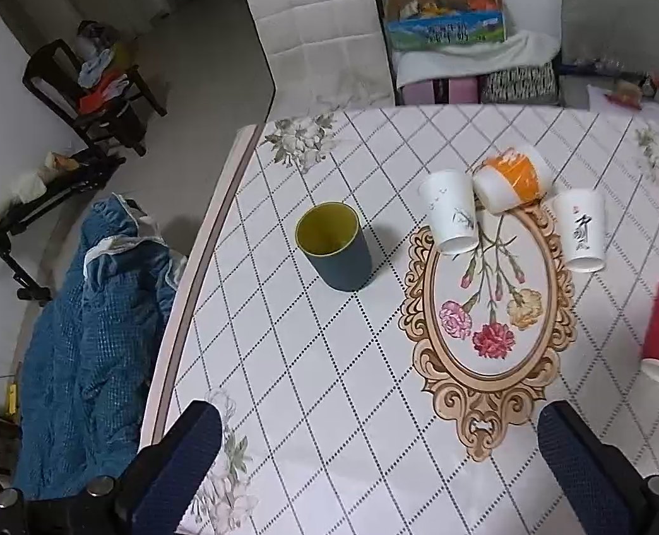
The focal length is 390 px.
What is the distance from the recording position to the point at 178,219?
1731mm

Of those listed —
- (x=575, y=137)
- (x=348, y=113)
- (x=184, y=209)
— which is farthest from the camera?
(x=184, y=209)

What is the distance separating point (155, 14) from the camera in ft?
11.849

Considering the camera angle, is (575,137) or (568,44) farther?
(568,44)

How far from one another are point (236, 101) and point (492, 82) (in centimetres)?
156.7

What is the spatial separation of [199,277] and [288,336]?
0.615 ft

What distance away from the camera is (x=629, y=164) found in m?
0.457

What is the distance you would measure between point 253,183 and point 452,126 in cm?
34.2

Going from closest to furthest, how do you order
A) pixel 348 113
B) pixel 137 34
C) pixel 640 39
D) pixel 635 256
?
pixel 635 256, pixel 348 113, pixel 640 39, pixel 137 34

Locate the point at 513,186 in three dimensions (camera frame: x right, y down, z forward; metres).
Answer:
(0.221, -0.102, 0.426)

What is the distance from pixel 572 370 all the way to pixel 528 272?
0.135m

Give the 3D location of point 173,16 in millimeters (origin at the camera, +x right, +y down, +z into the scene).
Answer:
(-1922, -2944, 3580)

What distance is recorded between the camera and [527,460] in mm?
335

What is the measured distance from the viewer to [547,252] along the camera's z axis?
43.6cm

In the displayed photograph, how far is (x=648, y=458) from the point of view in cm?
28.2

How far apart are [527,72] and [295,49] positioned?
736 mm

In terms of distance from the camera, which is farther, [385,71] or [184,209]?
[184,209]

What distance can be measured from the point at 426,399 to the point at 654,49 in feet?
4.428

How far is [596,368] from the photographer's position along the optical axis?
354mm

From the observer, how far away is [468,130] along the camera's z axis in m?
0.564

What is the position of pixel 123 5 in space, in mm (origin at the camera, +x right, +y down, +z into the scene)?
(-2465, -3004, 3216)

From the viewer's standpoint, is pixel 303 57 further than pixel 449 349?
Yes

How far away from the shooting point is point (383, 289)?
47.8 cm
